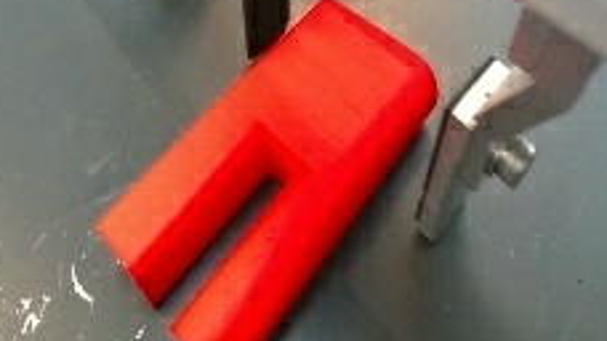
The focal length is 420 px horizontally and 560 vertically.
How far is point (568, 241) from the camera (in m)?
0.129
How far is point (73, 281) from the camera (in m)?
0.132
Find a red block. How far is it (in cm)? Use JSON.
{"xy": [328, 110], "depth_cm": 13.1}
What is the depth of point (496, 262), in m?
0.127
